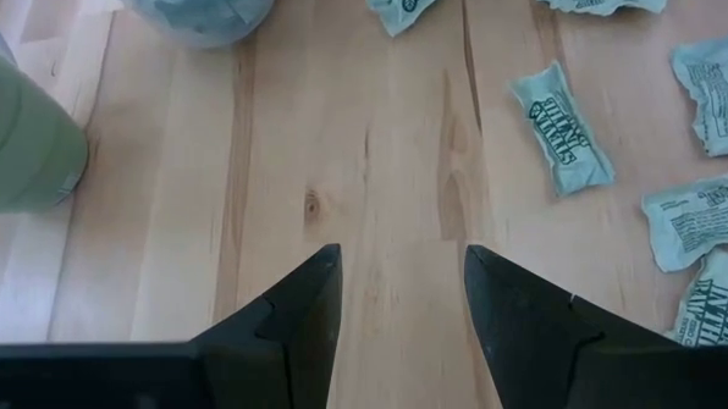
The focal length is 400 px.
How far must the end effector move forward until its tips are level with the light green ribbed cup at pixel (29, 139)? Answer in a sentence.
The fingertips would come level with the light green ribbed cup at pixel (29, 139) after a forward move of 9.0 cm.
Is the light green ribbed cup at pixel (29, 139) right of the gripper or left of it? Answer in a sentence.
Aligning the TCP with the light green ribbed cup at pixel (29, 139) requires a shift to the left.
